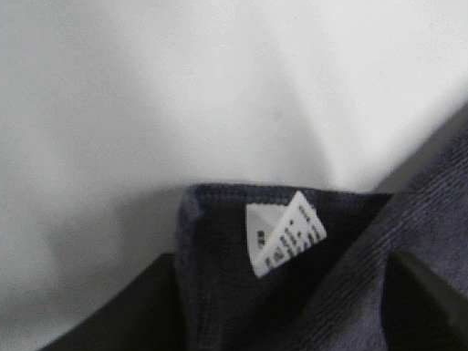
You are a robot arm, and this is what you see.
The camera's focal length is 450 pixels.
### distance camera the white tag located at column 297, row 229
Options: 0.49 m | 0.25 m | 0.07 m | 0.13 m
0.13 m

